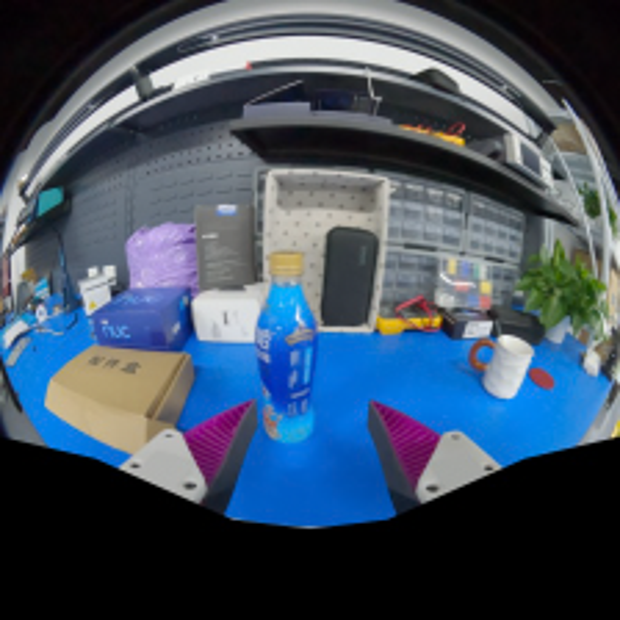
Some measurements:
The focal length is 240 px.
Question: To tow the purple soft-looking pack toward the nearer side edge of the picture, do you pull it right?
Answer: No

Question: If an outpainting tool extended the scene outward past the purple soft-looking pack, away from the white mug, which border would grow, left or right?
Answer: Left

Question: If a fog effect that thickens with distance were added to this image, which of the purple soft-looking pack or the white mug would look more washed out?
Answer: The purple soft-looking pack

